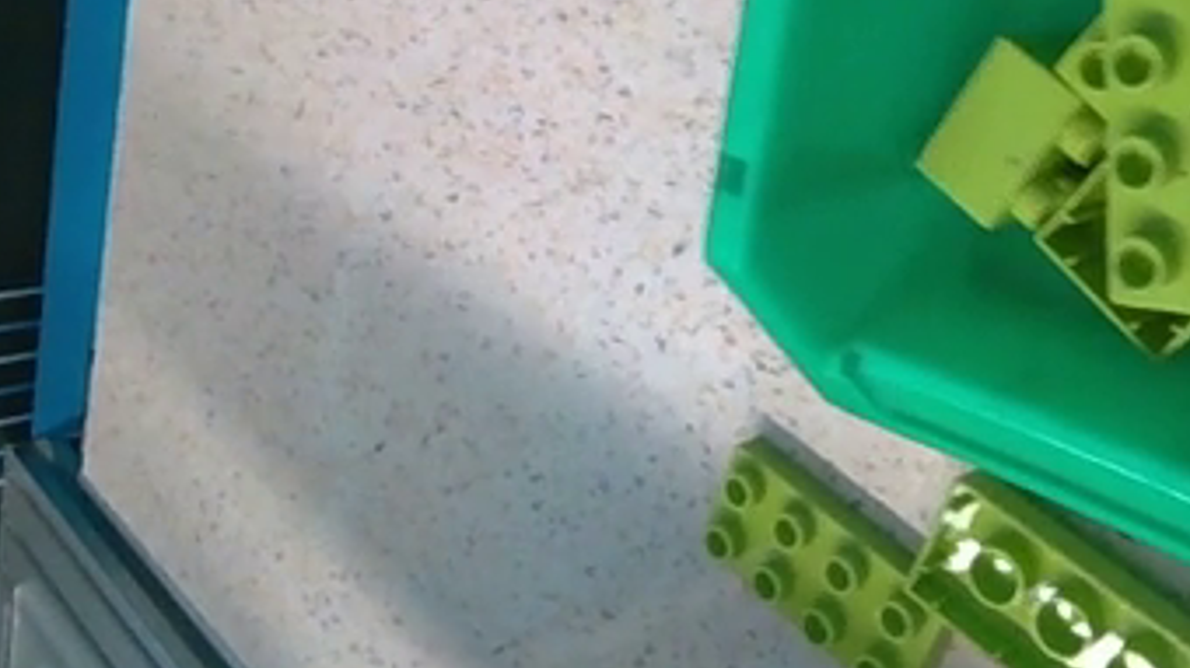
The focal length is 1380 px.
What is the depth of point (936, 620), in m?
0.30
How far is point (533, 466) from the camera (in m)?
0.41
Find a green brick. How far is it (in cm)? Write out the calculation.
Location: (789, 536)
Edge pixels: (725, 477), (934, 664)
Apparent size = sqrt((934 - 725)^2 + (664 - 477)^2) = 280 px
Real size: about 6.3 cm
Depth = focal length * real size / apparent size = 1380 * 6.3 / 280 = 31.1 cm
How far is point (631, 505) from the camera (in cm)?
37.7
